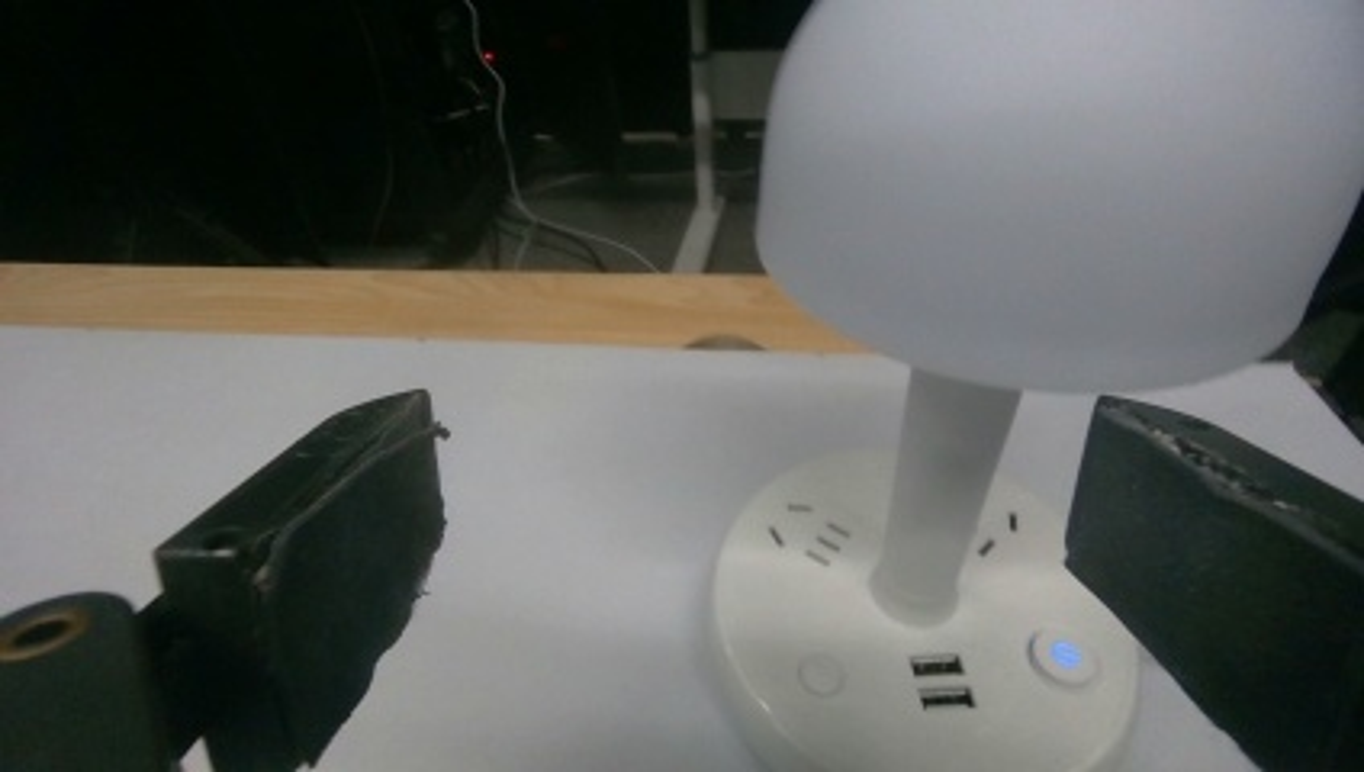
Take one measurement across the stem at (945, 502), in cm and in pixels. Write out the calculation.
Physical size ≈ 2.0 cm
Endpoints: (896, 493), (981, 510)
Size in the image = √((981 - 896)² + (510 - 493)²) = 87 px
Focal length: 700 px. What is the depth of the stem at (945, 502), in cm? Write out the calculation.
Depth = focal length · physical size / size in the image = 700 · 2.0 / 87 = 16.1 cm
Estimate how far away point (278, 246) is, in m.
1.542
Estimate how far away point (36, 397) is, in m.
0.343
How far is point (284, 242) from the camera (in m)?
1.548
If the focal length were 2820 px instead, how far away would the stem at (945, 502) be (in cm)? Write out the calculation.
Depth = focal length · physical size / size in the image = 2820 · 2.0 / 87 = 64.8 cm
